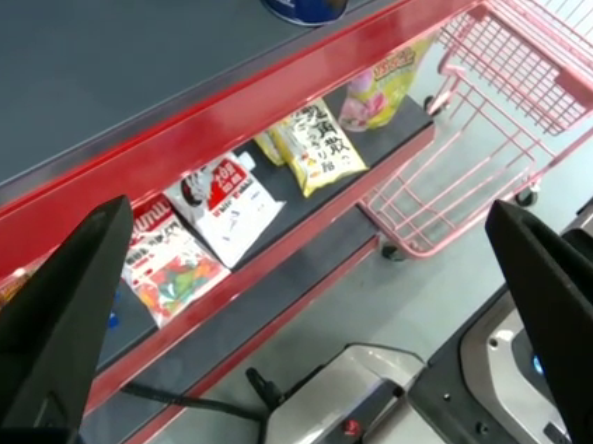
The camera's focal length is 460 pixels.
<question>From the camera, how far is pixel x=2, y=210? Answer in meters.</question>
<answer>0.220 m</answer>
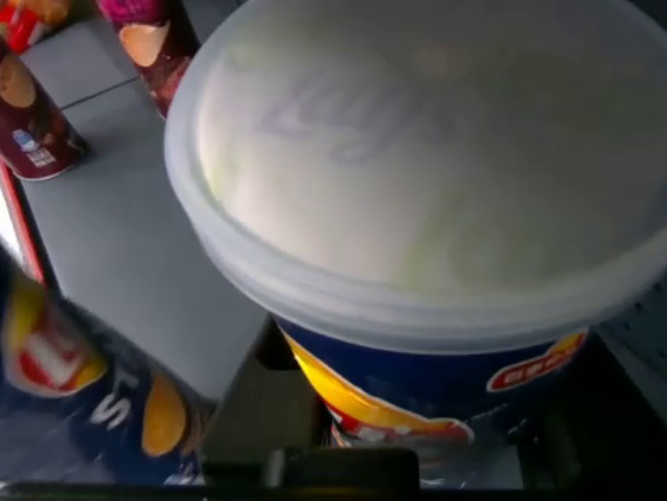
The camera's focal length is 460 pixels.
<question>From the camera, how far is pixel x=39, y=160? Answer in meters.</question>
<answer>0.427 m</answer>
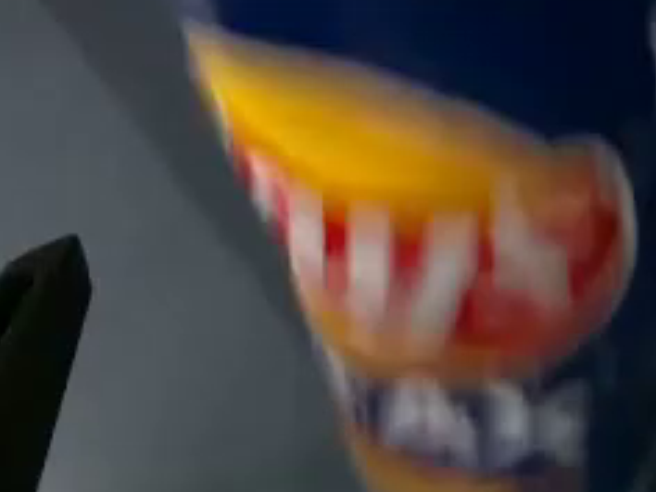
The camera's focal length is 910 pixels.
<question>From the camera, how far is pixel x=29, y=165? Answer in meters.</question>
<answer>0.321 m</answer>
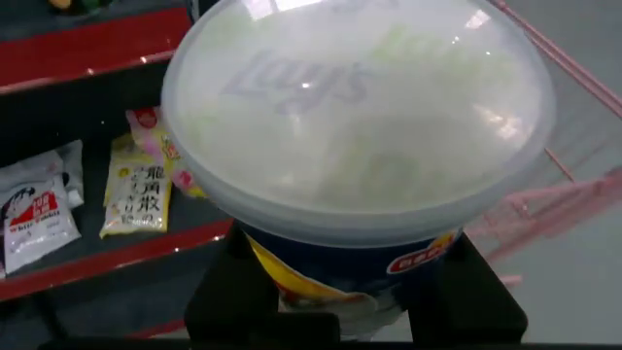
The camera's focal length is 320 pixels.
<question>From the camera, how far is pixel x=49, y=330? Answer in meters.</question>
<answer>0.931 m</answer>
